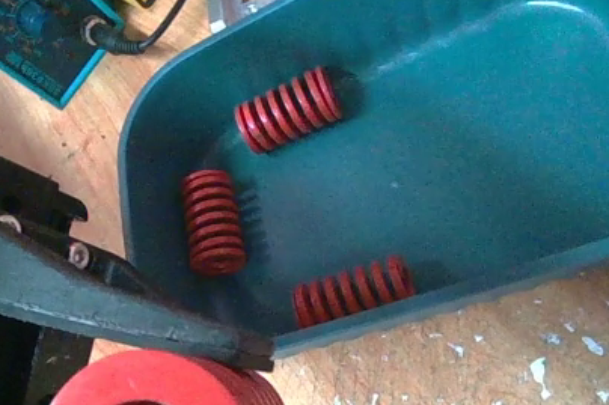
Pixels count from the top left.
<question>What's the distance from my viewpoint to the large spring at [291, 112]?</question>
<answer>About 304 millimetres</answer>
<question>How wide do my fingers need to spread to hold the large spring at [291, 112]?</question>
<answer>About 29 millimetres</answer>
<question>Tell me the actual length of the large spring at [291, 112].</question>
<answer>About 53 millimetres</answer>
<question>For this image, determine the depth of the teal tray.</question>
<answer>About 278 millimetres</answer>
